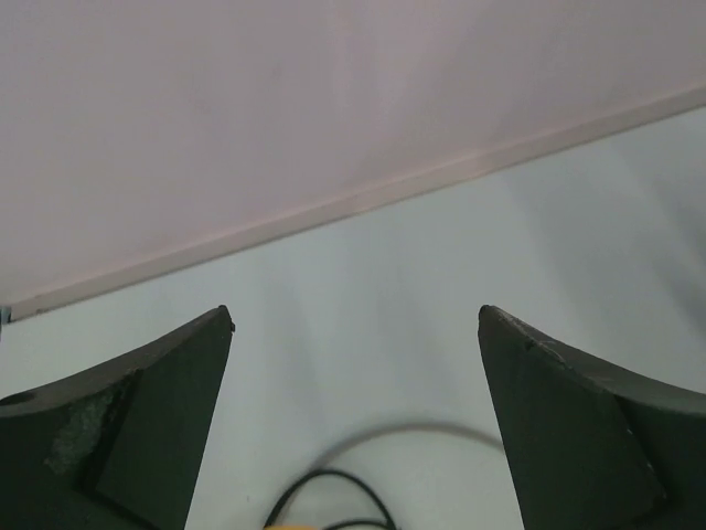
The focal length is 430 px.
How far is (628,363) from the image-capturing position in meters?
0.363

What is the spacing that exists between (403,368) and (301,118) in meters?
0.233

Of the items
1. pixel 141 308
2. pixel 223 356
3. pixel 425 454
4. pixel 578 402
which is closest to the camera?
pixel 578 402

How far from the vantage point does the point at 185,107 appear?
317 mm

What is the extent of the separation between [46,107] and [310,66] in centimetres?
18.1

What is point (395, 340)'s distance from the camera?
1.307ft

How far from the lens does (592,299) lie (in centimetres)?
38.9

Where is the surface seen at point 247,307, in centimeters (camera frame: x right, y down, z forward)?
(-10.9, 3.9, 43.2)

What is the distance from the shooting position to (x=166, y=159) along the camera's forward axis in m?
0.354

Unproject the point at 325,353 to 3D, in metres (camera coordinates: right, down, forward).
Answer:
(-0.029, 0.079, 0.402)

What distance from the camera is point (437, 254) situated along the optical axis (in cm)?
42.7

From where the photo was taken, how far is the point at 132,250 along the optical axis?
449mm

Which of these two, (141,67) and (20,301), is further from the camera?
(20,301)

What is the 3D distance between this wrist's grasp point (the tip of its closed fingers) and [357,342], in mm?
258

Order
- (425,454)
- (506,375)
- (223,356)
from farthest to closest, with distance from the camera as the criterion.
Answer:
(425,454) → (223,356) → (506,375)

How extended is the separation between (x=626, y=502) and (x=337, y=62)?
319 mm

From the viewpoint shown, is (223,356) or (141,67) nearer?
(223,356)

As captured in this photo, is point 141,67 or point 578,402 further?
point 141,67

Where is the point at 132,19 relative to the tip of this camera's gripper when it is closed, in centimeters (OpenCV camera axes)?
(-13.1, -16.5, 10.4)

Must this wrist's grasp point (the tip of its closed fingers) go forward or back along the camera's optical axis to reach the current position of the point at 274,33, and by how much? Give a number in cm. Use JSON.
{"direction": "forward", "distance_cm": 13.6}

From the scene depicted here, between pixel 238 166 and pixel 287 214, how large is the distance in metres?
0.094

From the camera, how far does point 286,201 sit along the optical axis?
0.448m

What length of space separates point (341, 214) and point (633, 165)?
30.5 centimetres

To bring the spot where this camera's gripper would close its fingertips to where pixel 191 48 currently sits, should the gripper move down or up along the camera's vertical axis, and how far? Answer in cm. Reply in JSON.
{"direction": "up", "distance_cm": 16.1}

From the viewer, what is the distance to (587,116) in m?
0.460

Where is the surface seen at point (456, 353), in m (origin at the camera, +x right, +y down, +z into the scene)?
(0.089, 0.076, 0.386)

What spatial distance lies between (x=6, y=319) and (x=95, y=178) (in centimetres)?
24.4
